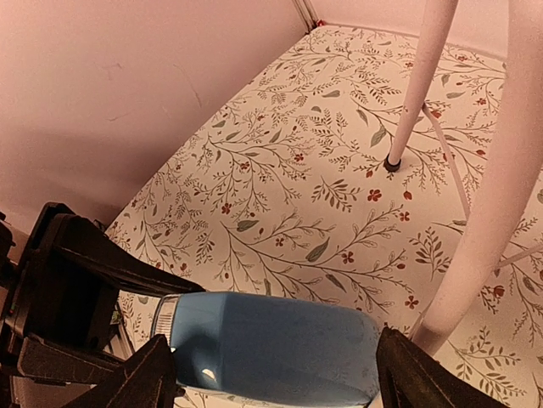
[request] How far is pixel (x=48, y=303) from me, looking through this camera (mm)?
[reply] 109 mm from the camera.
[request] Camera-to-pixel (x=44, y=116) range (mm)?
[reply] I'd estimate 423 mm.
[request] Pixel (x=231, y=263) to pixel (x=201, y=239), how far (mm)?
[reply] Roughly 72 mm.
[request] Please identify which of pixel (x=44, y=98) and pixel (x=41, y=263) is nearest the camera.
[reply] Pixel (x=41, y=263) is closest.
[request] From the camera's point of view, is pixel (x=201, y=239) more than 800 mm away? Answer yes or no.
[reply] No
[request] Camera-to-pixel (x=428, y=285) range (mm)?
[reply] Pixel (x=428, y=285) sits about 242 mm away.
[request] How far does the camera sit from pixel (x=231, y=263) (mm)?
[reply] I'd estimate 361 mm.
[request] Find the distance between pixel (x=44, y=98) and pixel (x=41, y=263). (in mm)
[reply] The distance is about 491 mm.
